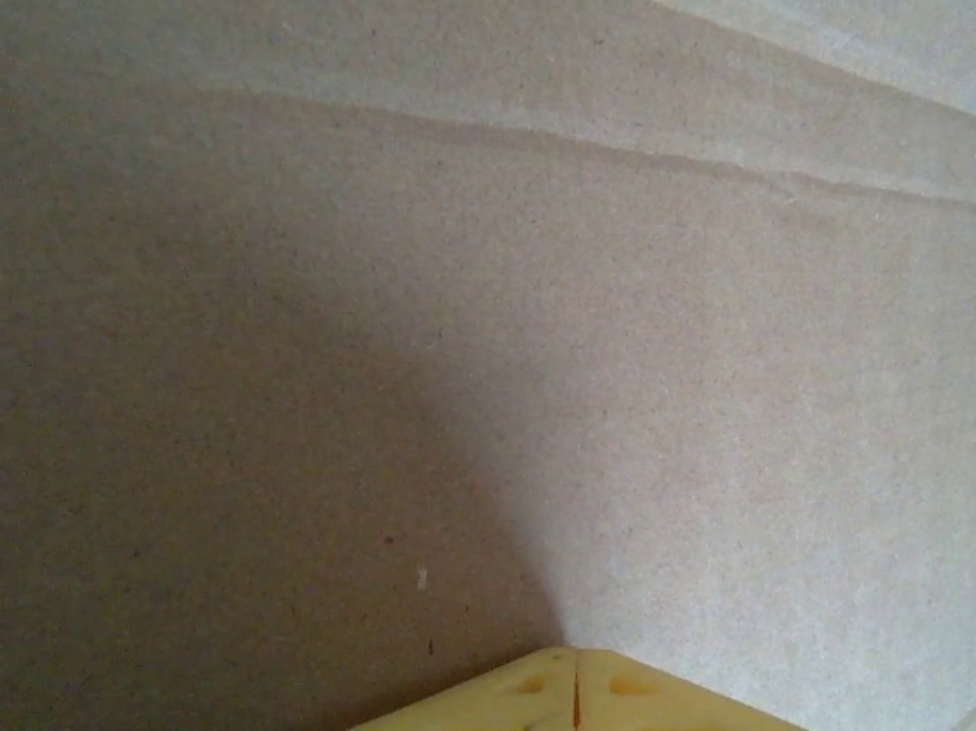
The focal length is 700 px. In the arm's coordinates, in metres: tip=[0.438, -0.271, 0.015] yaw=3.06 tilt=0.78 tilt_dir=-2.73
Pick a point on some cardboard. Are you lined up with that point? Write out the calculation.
Cardboard: at (457, 335)
Going straight down, the gripper lands at: (556, 672)
Gap right in the image ≈ -0.016 m
Gap up in the image ≈ 0.046 m
Image right, in the arm's axes = (cos(yaw), sin(yaw)) = (cos(3.06), sin(3.06)) = (-0.997, 0.082)
Image up, in the arm's axes = (-sin(yaw), cos(yaw)) = (-0.082, -0.997)
Move = gap right · image right + gap up · image up = -0.016 · (-0.997, 0.082) + 0.046 · (-0.082, -0.997) = (0.012, -0.047) m
New position = tip + move = (0.438, -0.271) + (0.012, -0.047) = (0.450, -0.318) m
Length of the move = √(0.012² + (-0.047)²) = 0.049 m
Lined up (within 0.02 m)? 0.049 ≥ 0.02, so no
